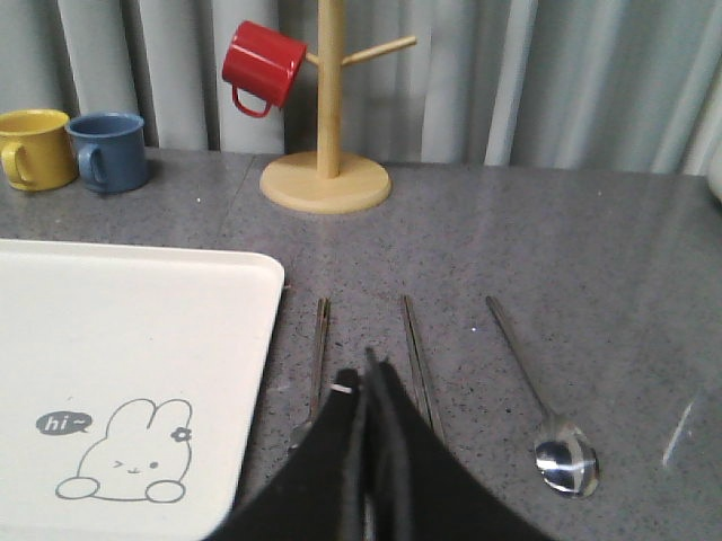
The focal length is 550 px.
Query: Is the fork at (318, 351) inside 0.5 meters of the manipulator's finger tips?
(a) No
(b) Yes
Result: b
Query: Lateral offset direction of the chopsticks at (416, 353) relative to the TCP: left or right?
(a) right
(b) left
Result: a
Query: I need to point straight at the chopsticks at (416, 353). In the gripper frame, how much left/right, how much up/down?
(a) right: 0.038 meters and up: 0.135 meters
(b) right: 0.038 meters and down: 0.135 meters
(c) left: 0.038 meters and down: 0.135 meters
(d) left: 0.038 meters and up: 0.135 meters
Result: b
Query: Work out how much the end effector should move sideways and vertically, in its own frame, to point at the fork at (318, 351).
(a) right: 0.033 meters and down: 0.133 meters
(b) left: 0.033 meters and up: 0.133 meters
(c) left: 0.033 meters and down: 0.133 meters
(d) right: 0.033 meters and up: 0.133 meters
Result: c
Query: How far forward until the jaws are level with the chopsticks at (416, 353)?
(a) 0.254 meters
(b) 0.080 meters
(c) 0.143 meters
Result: a
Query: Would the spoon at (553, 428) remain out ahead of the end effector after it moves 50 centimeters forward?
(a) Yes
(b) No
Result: b
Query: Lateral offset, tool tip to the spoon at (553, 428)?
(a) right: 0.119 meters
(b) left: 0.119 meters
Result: a
